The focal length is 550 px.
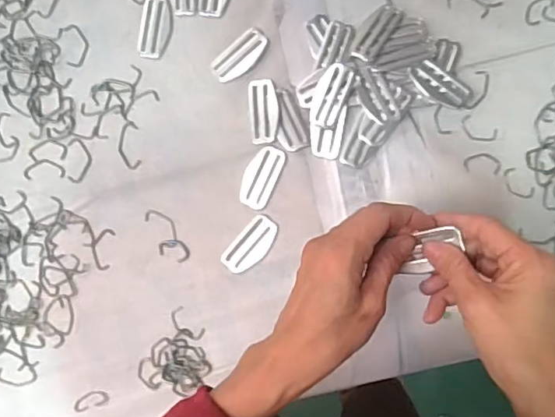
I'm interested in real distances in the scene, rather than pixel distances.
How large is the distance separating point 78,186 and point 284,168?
0.660 feet

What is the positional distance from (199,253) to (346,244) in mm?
226

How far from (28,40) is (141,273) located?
250mm

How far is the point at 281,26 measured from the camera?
51.1cm

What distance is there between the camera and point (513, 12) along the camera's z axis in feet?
1.584

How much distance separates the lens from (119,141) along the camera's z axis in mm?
530

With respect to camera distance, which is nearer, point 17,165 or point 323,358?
point 323,358

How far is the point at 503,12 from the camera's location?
0.484 meters

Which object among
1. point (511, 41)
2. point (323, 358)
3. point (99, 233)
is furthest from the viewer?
point (99, 233)

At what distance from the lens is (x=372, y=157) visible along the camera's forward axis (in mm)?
500

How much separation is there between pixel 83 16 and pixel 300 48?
0.213 meters

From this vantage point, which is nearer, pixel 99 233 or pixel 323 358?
pixel 323 358

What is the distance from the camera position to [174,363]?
52.2cm

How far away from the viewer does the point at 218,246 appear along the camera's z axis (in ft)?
1.706

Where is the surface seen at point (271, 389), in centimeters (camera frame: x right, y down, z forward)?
(-0.3, 10.6, 32.5)

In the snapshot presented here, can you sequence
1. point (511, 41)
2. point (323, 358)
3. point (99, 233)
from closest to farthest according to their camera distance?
point (323, 358), point (511, 41), point (99, 233)

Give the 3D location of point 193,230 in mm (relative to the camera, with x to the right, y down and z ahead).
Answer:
(-79, 21, 523)

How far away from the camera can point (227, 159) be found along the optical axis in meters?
0.518

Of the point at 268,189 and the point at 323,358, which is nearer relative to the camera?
the point at 323,358

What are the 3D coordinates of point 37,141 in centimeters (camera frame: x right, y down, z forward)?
(-23.2, -6.5, 54.0)

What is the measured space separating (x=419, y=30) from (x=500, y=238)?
24.0 cm

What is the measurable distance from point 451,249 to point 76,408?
39.2 cm

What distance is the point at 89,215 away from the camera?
0.535 metres
